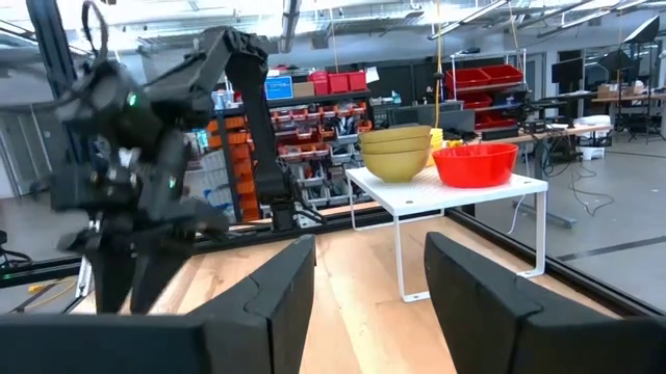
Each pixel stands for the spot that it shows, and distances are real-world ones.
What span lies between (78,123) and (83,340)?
33.6cm

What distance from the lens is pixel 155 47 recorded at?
4891mm

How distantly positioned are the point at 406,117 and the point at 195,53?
2.53 m

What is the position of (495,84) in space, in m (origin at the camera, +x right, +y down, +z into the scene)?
(2.295, -1.487, 4.697)

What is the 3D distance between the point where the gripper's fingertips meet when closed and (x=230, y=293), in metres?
0.05

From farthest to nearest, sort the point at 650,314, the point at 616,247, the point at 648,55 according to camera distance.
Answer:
the point at 648,55, the point at 616,247, the point at 650,314

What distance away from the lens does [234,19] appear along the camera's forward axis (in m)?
4.83

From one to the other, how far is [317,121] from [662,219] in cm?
290.1

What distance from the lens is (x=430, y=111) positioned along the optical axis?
9.424 ft

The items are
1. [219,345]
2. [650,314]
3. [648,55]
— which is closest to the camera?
[219,345]

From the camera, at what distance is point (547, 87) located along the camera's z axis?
5.20m

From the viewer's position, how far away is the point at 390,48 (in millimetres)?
5110

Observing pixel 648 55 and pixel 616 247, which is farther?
pixel 648 55

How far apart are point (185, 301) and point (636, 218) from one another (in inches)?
140.58

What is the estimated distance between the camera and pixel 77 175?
0.923 feet

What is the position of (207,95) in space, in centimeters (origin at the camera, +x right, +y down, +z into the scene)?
(-16.2, -12.3, 43.0)

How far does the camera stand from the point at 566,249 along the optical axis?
94.98 inches

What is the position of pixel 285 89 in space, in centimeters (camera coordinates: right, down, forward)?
(-34.7, -72.9, 243.4)

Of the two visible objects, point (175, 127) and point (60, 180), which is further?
point (175, 127)

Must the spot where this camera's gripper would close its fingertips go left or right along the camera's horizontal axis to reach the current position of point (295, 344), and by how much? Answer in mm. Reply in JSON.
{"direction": "left", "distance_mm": 19}

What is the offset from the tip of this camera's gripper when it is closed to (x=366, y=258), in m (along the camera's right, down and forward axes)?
(0.051, 0.107, 0.503)

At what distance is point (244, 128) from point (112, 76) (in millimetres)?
2684

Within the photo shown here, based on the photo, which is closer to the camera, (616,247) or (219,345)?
(219,345)

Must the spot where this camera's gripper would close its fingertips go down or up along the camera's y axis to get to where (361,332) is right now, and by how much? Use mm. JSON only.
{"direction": "down", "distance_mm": 156}

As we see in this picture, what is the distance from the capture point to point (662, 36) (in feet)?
15.20

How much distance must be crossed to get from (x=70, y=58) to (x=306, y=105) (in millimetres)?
1932

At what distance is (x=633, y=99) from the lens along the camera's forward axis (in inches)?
187.50
